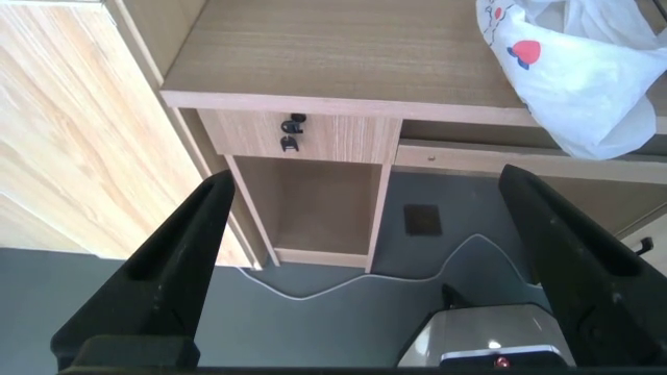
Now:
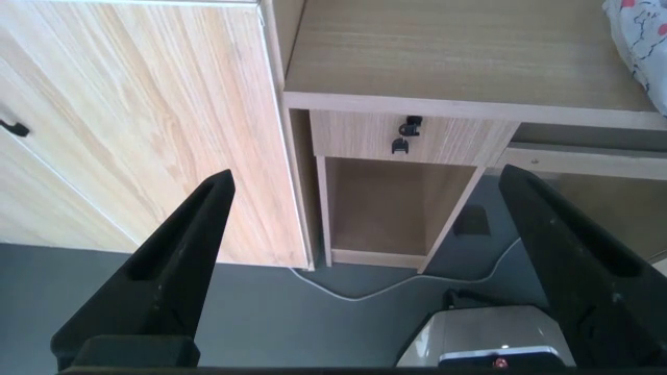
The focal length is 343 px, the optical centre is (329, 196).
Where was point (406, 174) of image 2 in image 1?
[355, 174]
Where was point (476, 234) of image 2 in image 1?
[426, 234]
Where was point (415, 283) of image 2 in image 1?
[362, 283]
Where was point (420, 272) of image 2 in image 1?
[367, 271]
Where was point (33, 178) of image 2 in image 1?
out of view
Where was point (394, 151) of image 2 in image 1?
[285, 149]
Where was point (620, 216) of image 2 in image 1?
hidden
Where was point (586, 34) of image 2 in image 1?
[474, 32]
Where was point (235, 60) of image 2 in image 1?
[102, 60]
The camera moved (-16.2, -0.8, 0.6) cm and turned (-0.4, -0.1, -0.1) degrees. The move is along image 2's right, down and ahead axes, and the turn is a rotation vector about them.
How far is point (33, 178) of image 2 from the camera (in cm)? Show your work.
Match in image 1: out of view, so can't triangulate
Estimated depth ≈ 69.8 cm
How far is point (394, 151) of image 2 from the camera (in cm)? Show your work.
Match in image 1: (285, 149)
Lens distortion: small
With the camera's turn undone = (285, 149) rotated by (0.4, 0.1, 0.1) degrees = (286, 146)
Parallax in x = 286 − 394 = -108 px
Pixels from centre = 286 − 329 = -43 px
Depth = (focal length × move right − pixels from centre × move ahead) ÷ parallax = (343 × (-16.2) − (-43) × 0.6) ÷ (-108) = (-5556.6 − (-25.8)) ÷ (-108) = -5530.8 ÷ (-108) = 51.2 cm
